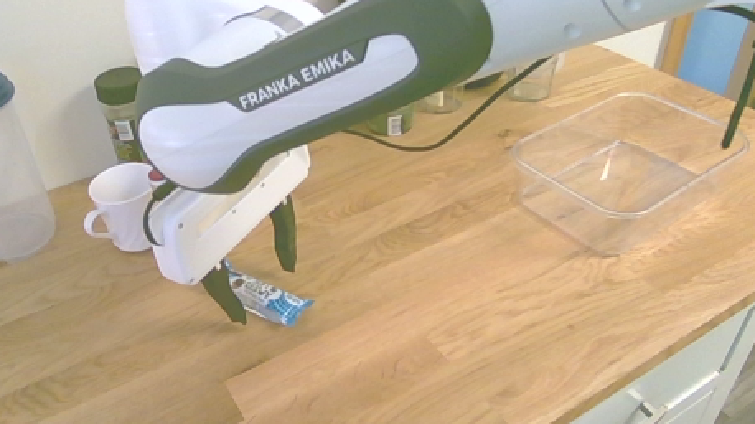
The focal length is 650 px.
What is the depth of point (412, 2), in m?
0.315
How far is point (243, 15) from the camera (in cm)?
47.6
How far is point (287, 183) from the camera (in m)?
0.664
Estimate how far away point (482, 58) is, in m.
0.325
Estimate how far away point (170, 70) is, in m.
0.409
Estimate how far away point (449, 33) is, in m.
0.315
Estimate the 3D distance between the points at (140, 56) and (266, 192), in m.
0.184
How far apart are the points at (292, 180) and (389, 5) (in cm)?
36.2
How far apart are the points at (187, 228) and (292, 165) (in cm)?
14.9
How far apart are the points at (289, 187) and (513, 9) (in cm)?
38.2
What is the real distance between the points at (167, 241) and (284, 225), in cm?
16.3
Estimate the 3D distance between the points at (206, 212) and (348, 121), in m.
0.250
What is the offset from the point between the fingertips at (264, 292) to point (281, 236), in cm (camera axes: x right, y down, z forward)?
1.8, -6.1, -0.6
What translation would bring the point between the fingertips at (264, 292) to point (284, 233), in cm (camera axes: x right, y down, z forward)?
2.2, -6.5, -1.3
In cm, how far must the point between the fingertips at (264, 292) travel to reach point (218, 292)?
7.3
